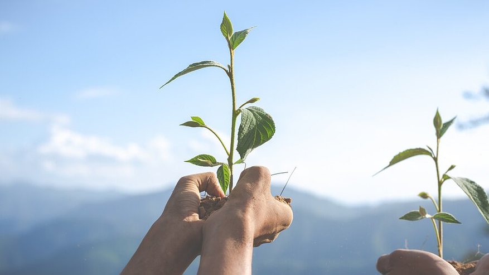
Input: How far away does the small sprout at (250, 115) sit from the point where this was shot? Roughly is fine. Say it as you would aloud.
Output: thirty-three inches
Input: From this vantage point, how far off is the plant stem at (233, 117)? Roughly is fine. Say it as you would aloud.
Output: thirty-four inches
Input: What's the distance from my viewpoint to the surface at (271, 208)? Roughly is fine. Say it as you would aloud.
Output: thirty-two inches
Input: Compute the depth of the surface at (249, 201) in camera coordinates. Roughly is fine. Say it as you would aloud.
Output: thirty-one inches
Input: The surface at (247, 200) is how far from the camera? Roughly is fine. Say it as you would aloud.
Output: thirty-one inches
